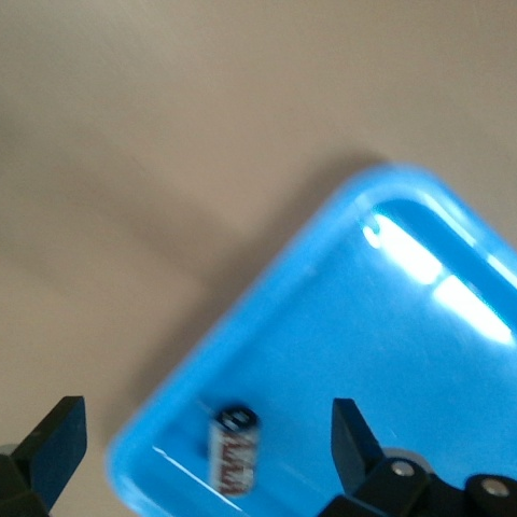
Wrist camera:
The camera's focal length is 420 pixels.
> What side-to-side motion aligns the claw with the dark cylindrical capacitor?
1.0 cm to the right to line up with the dark cylindrical capacitor.
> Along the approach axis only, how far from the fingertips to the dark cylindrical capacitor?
The dark cylindrical capacitor is 7.8 cm ahead.
